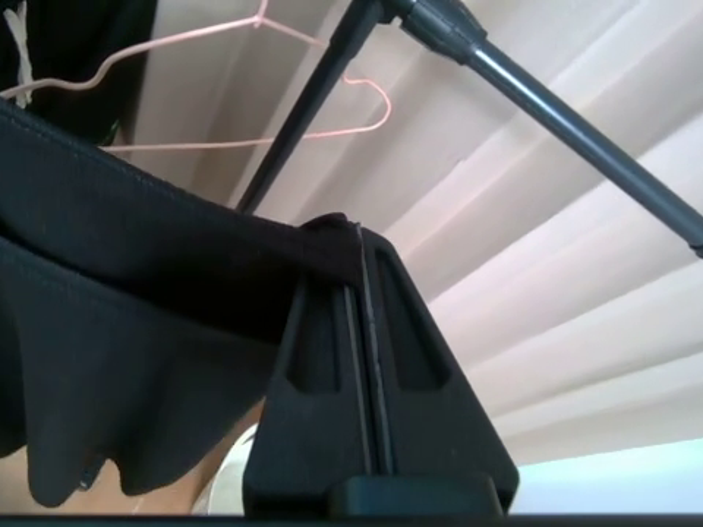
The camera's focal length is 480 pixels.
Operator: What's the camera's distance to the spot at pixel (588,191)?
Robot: ~64 cm
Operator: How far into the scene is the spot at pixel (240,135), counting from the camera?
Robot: ~76 cm
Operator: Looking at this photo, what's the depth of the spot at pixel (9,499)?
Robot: ~98 cm
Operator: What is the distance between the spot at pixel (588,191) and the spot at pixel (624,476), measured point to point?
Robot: ~77 cm
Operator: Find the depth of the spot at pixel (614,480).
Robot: ~109 cm
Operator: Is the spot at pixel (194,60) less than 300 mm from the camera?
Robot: no
